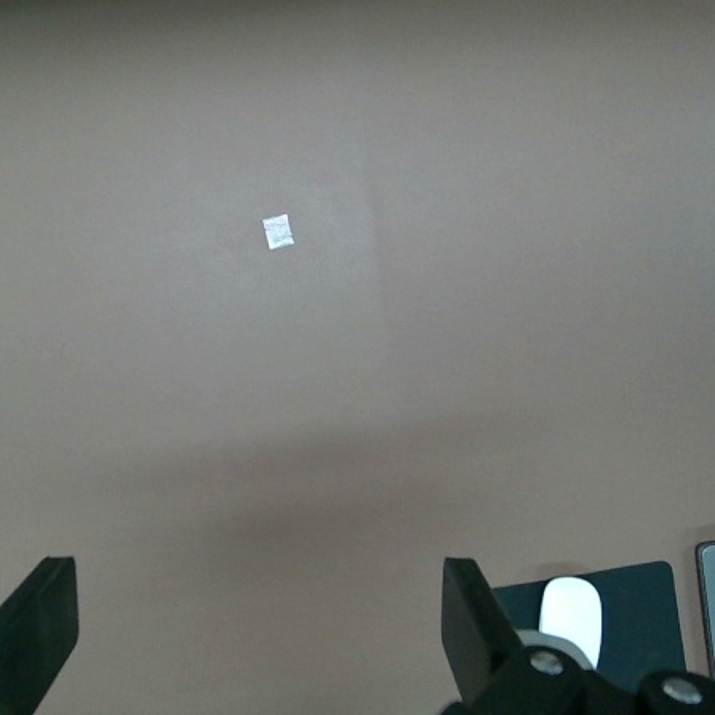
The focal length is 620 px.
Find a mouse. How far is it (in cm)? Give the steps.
Pixel: (568, 619)
Opposite edges: (539, 616), (601, 623)
Size in the image = √((601 − 539)² + (623 − 616)²) = 62 px
True size ≈ 6.1 cm
Distance from the camera = focal length × true size / size in the image = 620 × 6.1 / 62 = 61.0 cm
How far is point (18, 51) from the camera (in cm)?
59.0
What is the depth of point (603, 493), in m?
0.610
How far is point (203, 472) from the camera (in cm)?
60.9
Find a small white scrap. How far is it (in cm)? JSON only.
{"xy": [279, 231], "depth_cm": 59.9}
